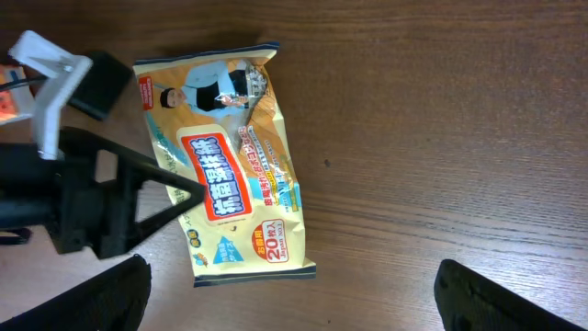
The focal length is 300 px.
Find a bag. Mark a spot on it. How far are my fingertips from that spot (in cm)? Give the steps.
Where the fingertips would meet: at (290, 274), depth ≈ 9.5 cm
Bag: at (213, 115), depth ≈ 24.9 cm
Ahead = object depth - fingertip depth = 24.9 - 9.5 = 15.4 cm
Right of the fingertips ≈ -6.5 cm
Down from the fingertips ≈ -7.6 cm
Total distance = √(ahead² + right² + down²) = √(15.4² + (-6.5)² + (-7.6)²) = 18.4 cm
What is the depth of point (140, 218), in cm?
33.5
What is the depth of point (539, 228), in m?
0.240
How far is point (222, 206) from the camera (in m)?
0.275
